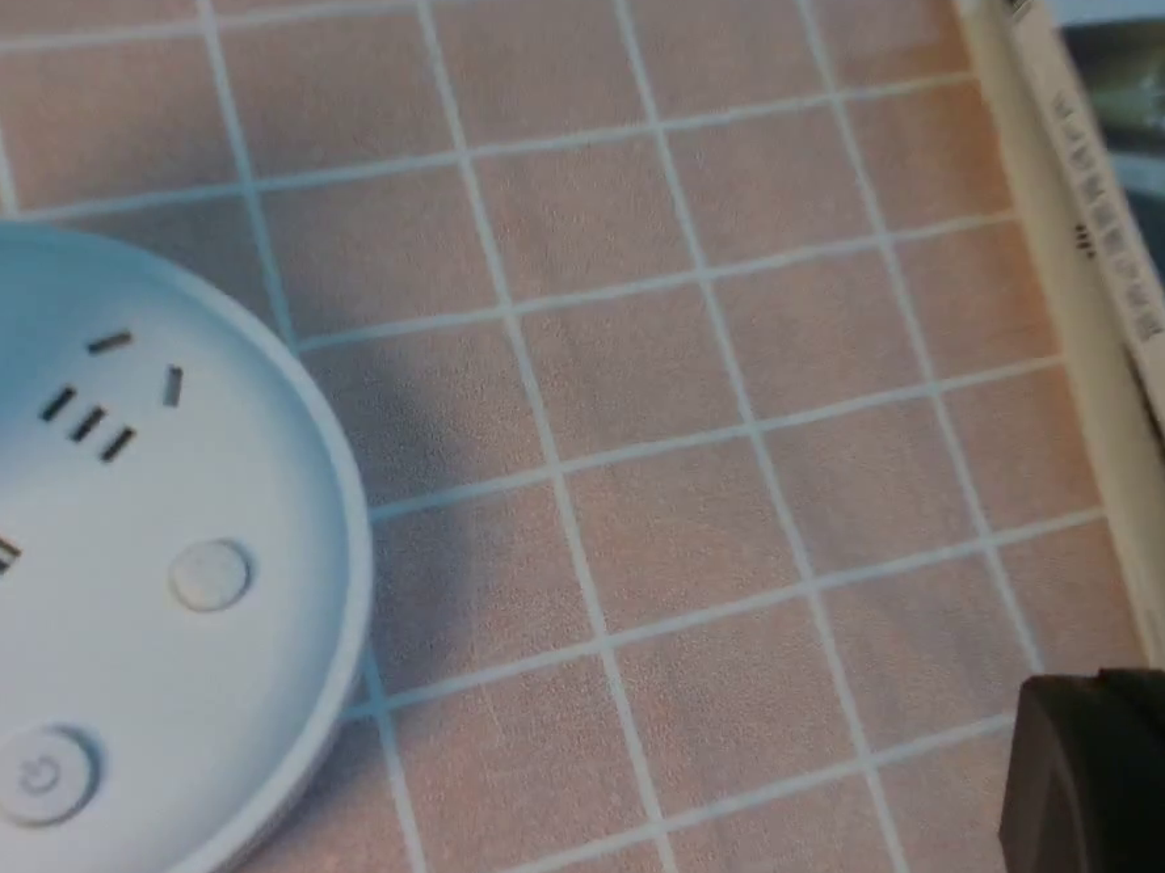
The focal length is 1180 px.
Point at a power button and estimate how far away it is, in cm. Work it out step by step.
Position in the image: (41, 774)
Edges: (18, 736), (65, 817)
Span in the image = √((65 - 18)² + (817 - 736)²) = 94 px
Real span ≈ 1.4 cm
Depth = focal length × real span / span in the image = 1180 × 1.4 / 94 = 17.6 cm
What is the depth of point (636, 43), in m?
0.264
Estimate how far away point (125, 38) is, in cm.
24.0
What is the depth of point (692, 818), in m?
0.228
